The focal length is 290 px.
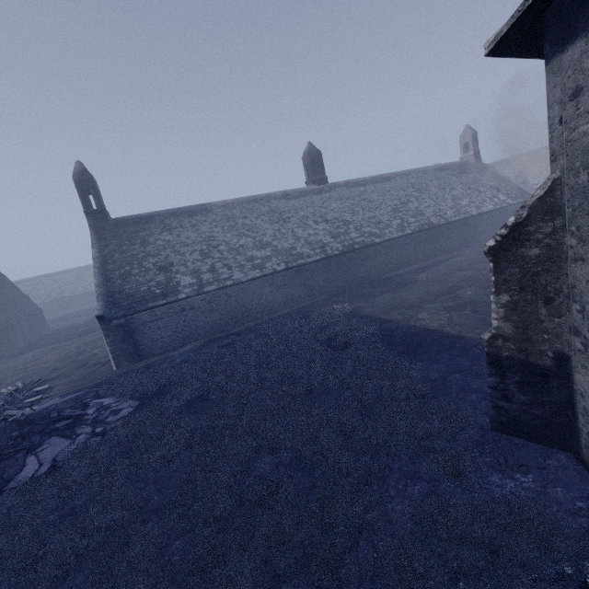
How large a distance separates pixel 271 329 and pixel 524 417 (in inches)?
465

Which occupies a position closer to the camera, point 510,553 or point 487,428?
point 510,553

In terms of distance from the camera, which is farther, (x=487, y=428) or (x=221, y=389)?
(x=221, y=389)

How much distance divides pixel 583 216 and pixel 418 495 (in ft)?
16.4

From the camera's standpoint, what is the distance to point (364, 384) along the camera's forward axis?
8.88 meters

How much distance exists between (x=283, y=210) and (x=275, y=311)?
9624mm

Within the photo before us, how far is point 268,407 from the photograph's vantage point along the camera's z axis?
8.74m

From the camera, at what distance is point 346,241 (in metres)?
23.6

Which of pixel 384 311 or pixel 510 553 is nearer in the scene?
pixel 510 553

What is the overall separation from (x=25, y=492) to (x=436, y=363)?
39.7 feet

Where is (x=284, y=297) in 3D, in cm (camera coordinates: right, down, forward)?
(-69, 23, 2116)

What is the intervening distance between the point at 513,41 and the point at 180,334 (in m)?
18.4

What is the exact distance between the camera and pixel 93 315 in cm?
4534

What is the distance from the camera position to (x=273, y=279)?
2066 centimetres

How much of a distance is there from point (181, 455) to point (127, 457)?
79.4 inches

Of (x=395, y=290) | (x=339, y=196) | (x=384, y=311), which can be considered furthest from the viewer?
(x=339, y=196)

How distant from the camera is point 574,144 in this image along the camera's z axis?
4.11 meters

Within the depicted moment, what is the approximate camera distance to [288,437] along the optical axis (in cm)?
718

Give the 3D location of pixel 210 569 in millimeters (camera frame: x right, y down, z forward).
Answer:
(-1400, 4566, 4895)

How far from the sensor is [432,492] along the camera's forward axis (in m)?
5.04

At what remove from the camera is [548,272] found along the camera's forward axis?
498 cm

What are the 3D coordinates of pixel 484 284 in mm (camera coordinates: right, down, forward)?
(10607, -539, 16438)

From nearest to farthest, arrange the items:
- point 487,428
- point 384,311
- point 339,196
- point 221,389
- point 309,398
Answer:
point 487,428, point 309,398, point 221,389, point 384,311, point 339,196
